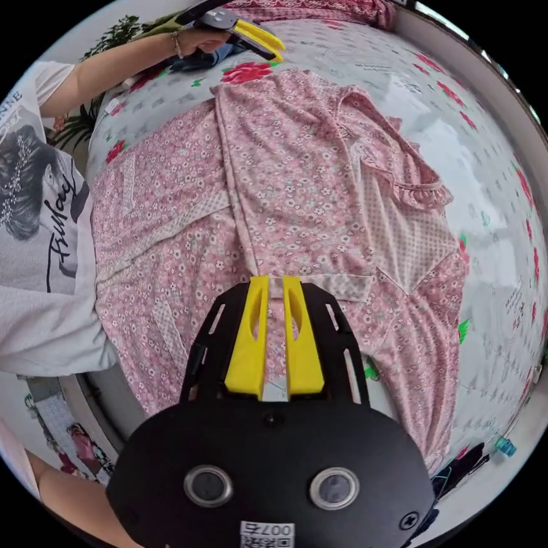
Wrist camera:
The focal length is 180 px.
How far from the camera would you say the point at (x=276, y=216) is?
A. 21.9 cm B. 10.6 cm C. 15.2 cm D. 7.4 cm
A
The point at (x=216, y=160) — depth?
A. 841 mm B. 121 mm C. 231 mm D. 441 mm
C
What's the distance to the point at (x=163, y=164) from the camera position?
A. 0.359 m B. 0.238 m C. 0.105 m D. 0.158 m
B
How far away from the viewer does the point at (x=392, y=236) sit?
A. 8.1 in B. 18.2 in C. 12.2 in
A
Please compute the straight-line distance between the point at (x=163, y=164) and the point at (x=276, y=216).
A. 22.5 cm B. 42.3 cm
A
